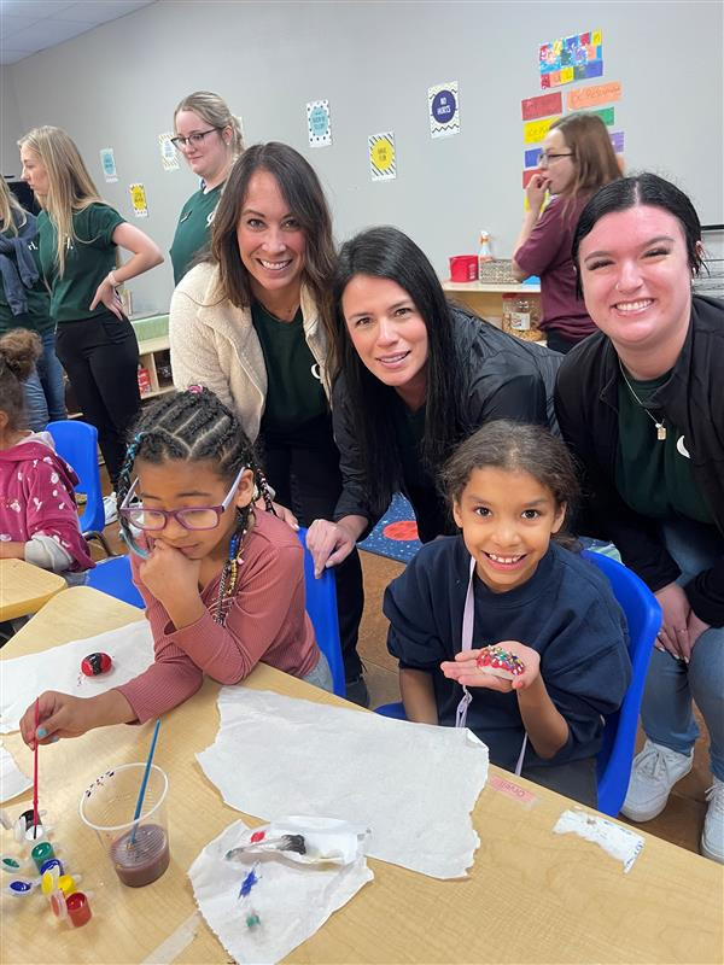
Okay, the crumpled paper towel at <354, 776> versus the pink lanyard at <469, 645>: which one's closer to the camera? The crumpled paper towel
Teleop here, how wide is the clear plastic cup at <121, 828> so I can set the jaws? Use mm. 74 mm
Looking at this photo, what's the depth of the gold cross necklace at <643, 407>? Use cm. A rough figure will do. 137 cm
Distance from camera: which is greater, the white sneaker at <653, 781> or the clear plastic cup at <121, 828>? The white sneaker
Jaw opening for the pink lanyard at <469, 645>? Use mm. 15 mm
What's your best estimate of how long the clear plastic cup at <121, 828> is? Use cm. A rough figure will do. 11 cm
